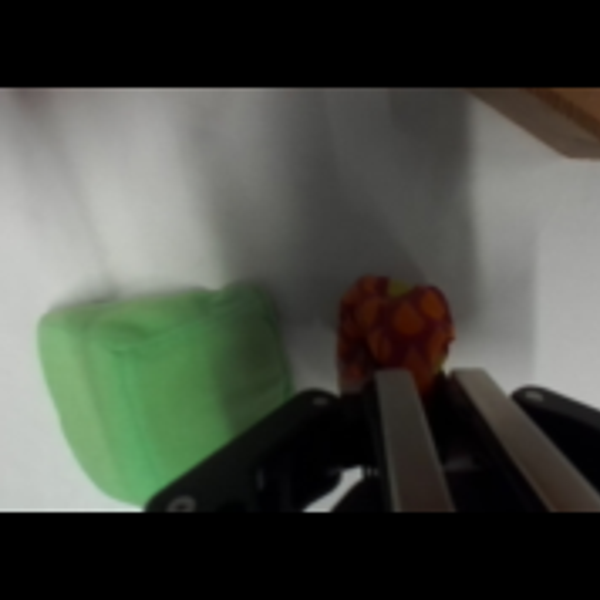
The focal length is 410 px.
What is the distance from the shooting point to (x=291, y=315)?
6.89 inches

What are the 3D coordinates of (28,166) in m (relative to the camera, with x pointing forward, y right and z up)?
(0.161, -0.103, 0.051)

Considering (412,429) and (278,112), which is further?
(278,112)

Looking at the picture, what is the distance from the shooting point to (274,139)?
153 mm

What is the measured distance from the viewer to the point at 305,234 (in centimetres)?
16.4

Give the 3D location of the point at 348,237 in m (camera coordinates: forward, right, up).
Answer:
(0.163, 0.020, 0.025)

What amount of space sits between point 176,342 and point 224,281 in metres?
0.04

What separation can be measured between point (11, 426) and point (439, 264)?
8.30 inches

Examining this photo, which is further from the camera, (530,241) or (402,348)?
(530,241)

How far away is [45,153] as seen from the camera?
0.16 metres

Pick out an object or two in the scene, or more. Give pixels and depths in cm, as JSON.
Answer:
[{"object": "green block", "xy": [166, 385], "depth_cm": 14.4}, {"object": "ball", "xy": [392, 328], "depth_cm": 12.8}]

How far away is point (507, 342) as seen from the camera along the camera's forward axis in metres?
0.17

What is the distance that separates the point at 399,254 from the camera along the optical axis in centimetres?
16.5

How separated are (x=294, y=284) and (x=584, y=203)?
0.12 meters

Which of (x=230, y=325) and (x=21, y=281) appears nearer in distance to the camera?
(x=230, y=325)

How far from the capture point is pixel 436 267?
0.17m

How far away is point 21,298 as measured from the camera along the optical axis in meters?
0.18
